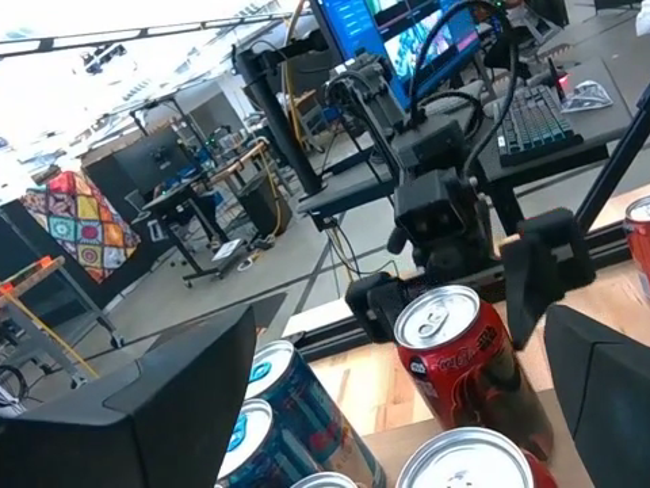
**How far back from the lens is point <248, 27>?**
Approximately 5.070 m.

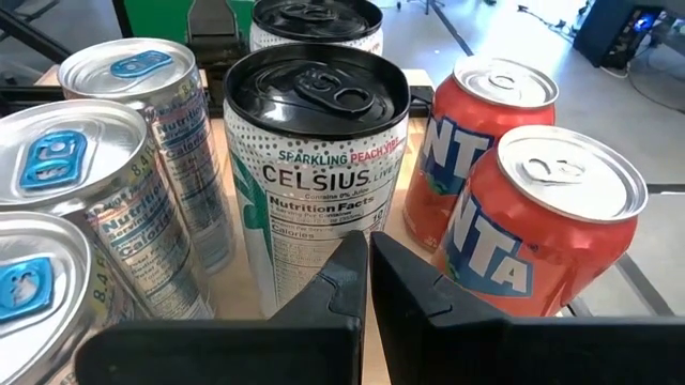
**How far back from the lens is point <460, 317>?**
Approximately 0.058 m.

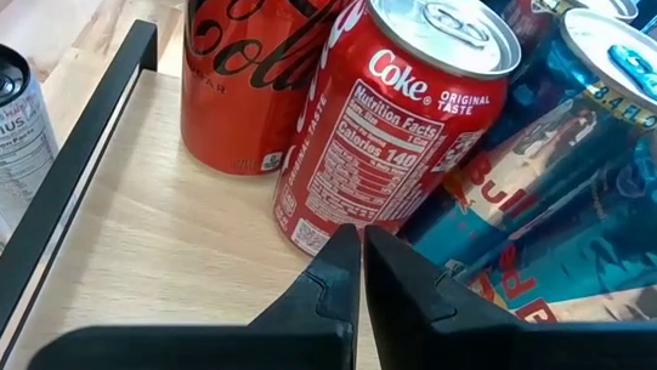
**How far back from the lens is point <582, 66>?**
Approximately 0.113 m.

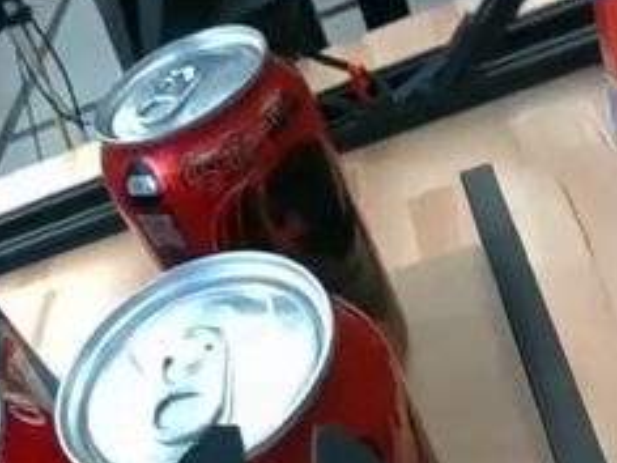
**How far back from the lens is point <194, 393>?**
Approximately 0.140 m.

